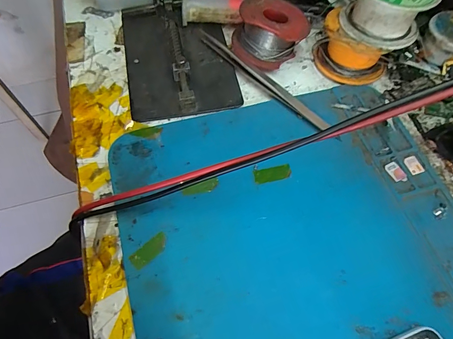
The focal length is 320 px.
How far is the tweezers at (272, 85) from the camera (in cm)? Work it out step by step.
Edges: (199, 32), (326, 129)
Real size across the view ≈ 11.8 cm
Apparent size = sqrt((326 - 199)^2 + (129 - 32)^2) = 160 px
Distance from the camera = focal length * real size / apparent size = 320 * 11.8 / 160 = 23.6 cm
